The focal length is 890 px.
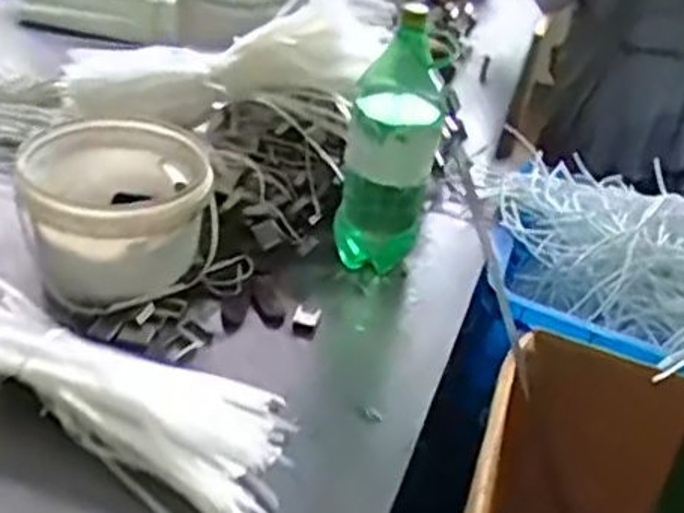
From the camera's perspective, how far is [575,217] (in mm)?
1348

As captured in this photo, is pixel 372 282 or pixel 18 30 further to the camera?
pixel 18 30

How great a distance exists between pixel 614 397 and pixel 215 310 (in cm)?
48.5

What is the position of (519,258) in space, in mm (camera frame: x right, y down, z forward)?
(267, 2, 1335)

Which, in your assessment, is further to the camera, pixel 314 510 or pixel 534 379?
pixel 534 379

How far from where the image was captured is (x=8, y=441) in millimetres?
819

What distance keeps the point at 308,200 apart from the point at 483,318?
279mm

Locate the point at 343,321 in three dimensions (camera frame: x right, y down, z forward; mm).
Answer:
(2, 78, 1062)

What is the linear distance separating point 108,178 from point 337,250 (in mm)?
310

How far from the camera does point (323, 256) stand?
1132mm

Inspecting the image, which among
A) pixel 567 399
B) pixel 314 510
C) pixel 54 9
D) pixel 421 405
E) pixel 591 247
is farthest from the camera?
pixel 54 9

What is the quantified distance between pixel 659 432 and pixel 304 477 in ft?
1.545

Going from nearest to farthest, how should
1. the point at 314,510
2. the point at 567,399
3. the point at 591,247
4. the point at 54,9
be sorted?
the point at 314,510, the point at 567,399, the point at 591,247, the point at 54,9

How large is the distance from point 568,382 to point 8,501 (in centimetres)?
64.8

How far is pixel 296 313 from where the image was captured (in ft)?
3.387

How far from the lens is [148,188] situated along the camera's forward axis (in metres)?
1.144

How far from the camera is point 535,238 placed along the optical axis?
4.354 ft

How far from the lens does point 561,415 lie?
1102mm

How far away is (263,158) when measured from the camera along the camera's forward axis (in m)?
1.204

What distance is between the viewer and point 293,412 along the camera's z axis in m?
0.906

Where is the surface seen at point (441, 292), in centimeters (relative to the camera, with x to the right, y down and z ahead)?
(12.8, 4.7, 114.3)

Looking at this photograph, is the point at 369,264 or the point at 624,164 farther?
the point at 624,164

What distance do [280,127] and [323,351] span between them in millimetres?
368
